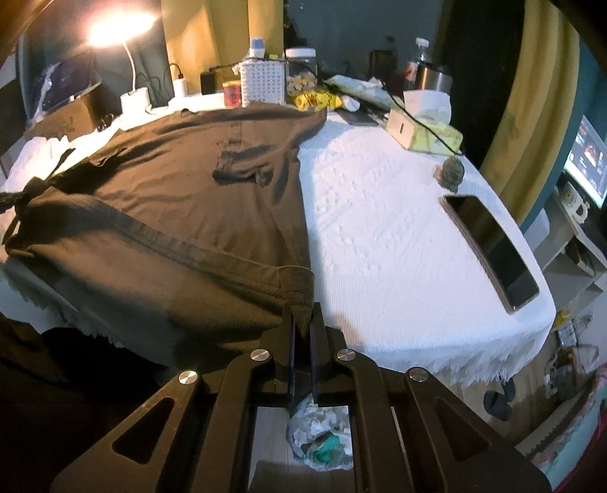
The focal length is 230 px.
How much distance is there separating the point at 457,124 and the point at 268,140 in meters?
0.68

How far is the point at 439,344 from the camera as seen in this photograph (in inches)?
5.75

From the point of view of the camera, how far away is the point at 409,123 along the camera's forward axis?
12.47 inches

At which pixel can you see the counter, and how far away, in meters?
[397,212], 0.238 meters

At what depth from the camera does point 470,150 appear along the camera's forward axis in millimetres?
592

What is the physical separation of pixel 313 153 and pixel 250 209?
148 millimetres

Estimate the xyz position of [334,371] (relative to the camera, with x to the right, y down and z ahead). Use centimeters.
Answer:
(1.2, 4.2, 7.2)

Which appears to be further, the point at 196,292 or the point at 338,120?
the point at 338,120

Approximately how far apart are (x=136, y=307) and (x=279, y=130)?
330 millimetres

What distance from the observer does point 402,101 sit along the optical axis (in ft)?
1.41

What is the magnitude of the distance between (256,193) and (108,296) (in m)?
0.18

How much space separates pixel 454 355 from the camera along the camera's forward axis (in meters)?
0.15

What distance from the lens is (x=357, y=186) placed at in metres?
0.26

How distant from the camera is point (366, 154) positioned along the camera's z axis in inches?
12.60

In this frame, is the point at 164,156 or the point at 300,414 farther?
the point at 300,414

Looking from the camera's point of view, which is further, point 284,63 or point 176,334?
point 284,63

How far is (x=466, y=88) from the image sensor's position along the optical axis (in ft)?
1.71

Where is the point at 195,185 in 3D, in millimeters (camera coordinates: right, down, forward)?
(-126, -75, 255)
